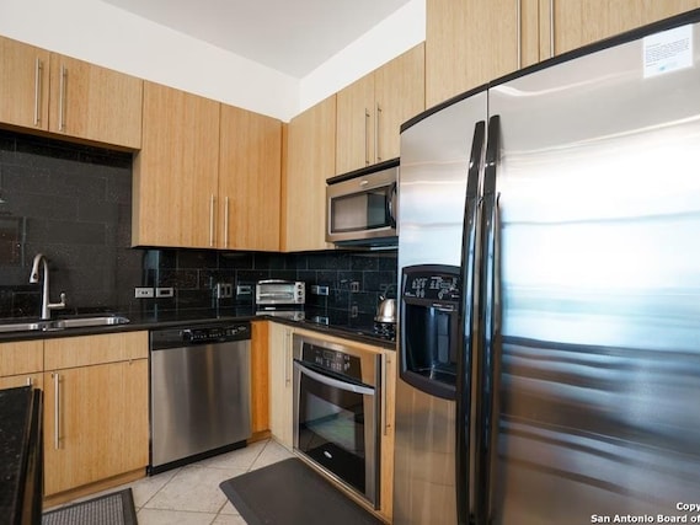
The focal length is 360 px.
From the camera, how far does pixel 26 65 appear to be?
1.91 meters

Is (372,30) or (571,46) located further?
(372,30)

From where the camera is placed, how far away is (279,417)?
2339mm

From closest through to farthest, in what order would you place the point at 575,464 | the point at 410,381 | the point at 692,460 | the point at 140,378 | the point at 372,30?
the point at 692,460
the point at 575,464
the point at 410,381
the point at 140,378
the point at 372,30

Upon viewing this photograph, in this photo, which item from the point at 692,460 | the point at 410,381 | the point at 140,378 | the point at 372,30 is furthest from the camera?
the point at 372,30

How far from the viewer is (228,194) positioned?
100 inches

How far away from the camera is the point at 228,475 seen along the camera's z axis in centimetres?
207

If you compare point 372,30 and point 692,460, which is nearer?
point 692,460

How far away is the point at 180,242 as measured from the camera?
2361 millimetres

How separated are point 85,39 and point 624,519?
3.29 m

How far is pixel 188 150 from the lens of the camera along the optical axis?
2390mm

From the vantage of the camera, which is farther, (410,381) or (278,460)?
(278,460)

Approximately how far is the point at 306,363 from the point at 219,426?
27.6 inches

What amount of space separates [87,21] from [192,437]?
257cm

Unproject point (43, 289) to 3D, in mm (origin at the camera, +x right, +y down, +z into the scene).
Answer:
(-1787, 158, 2188)

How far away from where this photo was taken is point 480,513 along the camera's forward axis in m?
1.01

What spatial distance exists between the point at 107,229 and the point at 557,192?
8.53 ft

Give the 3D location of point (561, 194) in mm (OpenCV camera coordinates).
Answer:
(538, -172, 895)

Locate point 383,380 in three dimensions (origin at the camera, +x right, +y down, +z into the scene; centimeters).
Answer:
(15, 53, 160)

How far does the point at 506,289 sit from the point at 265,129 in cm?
226

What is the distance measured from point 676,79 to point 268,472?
2.38 metres

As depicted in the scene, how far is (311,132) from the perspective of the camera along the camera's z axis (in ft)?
8.13

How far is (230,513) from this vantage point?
5.78ft
